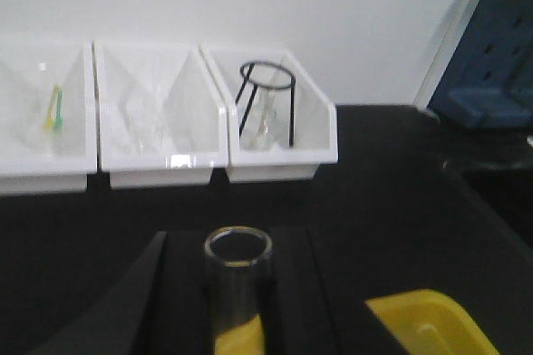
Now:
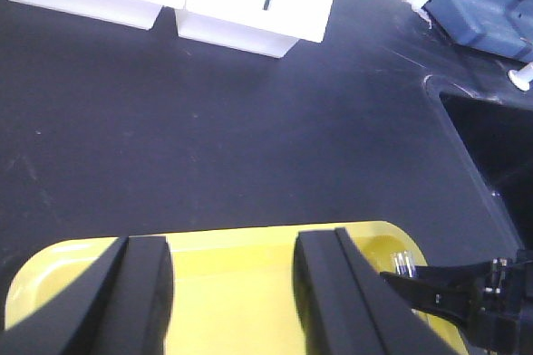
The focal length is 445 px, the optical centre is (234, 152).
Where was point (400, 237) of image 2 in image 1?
[446, 303]
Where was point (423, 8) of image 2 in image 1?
[428, 108]
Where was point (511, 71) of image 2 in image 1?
[529, 138]
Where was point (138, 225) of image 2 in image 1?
hidden
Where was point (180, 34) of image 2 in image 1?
[231, 182]
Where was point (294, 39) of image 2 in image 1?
[315, 165]
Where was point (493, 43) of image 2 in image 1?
[499, 120]
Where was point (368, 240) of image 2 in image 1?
[415, 310]
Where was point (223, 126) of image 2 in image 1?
hidden
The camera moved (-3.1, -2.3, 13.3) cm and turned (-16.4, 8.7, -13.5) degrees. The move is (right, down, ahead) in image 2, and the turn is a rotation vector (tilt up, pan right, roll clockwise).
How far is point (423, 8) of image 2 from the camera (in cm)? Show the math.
Match in image 1: (428, 108)
Lens distortion: small
With the camera's turn undone = (428, 108) rotated by (16.4, -8.7, 13.5) degrees = (380, 20)
Disparity in x = 380 - 423 = -43 px
Pixels from centre = 380 - 234 = 146 px
Depth = (focal length * move right - pixels from centre * move ahead) / disparity = (445 * (-3.1) - 146 * 13.3) / (-43) = (-1379.5 - 1941.8) / (-43) = -3321.3 / (-43) = 77.2 cm
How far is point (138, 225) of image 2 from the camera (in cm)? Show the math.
Match in image 1: hidden, so can't triangulate
Estimated depth: about 33.0 cm
